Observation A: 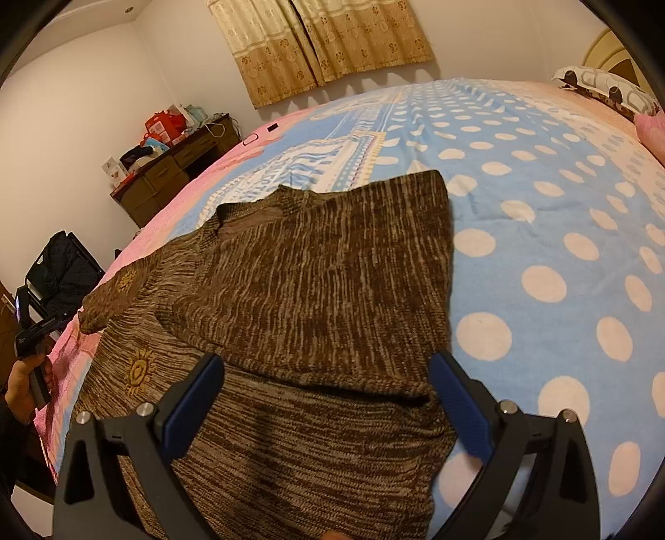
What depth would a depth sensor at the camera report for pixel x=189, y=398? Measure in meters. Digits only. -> 0.072
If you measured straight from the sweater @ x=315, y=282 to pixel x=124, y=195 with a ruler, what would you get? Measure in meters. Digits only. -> 2.112
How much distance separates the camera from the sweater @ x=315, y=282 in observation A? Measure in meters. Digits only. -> 0.167
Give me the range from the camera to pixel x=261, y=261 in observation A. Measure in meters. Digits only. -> 0.206
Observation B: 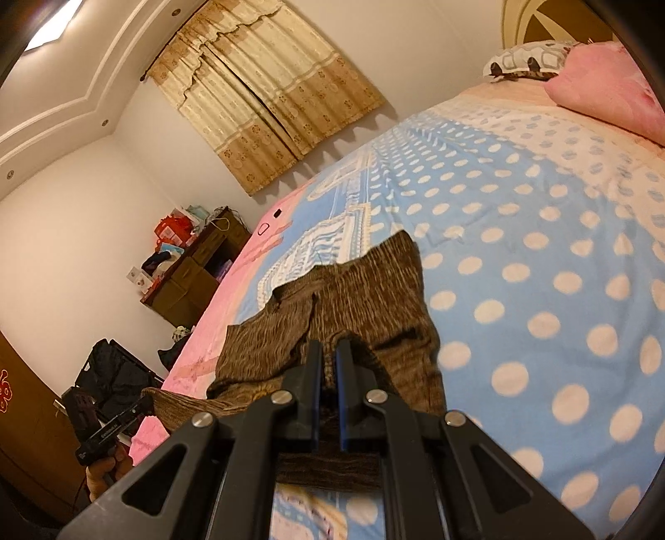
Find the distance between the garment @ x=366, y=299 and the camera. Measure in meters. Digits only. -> 0.327
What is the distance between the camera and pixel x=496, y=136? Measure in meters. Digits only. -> 0.393
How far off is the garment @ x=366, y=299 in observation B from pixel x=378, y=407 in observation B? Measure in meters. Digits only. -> 0.258
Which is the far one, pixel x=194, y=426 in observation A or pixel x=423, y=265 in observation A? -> pixel x=423, y=265 in observation A
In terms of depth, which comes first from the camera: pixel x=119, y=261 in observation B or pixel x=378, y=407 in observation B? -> pixel x=378, y=407 in observation B
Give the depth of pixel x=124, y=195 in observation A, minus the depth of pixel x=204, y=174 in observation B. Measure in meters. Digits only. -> -0.804
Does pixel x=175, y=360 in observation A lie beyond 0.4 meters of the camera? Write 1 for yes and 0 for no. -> 0
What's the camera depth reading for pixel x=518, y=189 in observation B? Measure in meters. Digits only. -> 0.268
